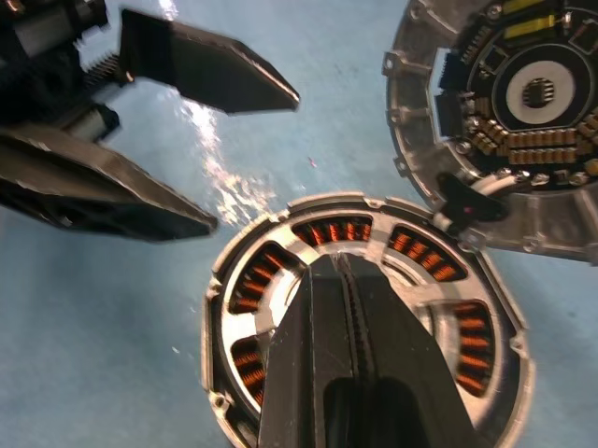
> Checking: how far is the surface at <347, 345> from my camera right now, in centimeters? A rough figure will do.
6 centimeters
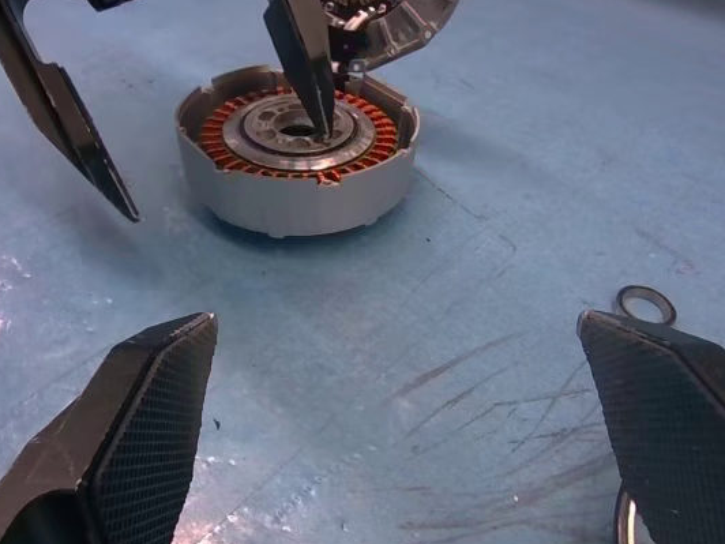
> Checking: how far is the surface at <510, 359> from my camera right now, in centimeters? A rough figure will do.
18 centimeters
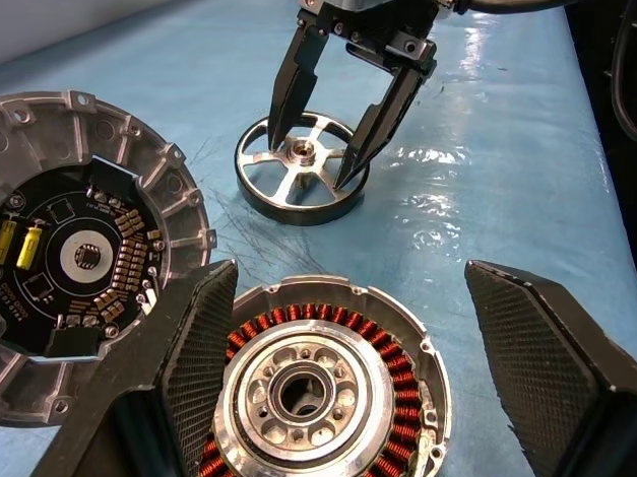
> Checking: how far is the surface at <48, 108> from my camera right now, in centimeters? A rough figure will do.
10 centimeters
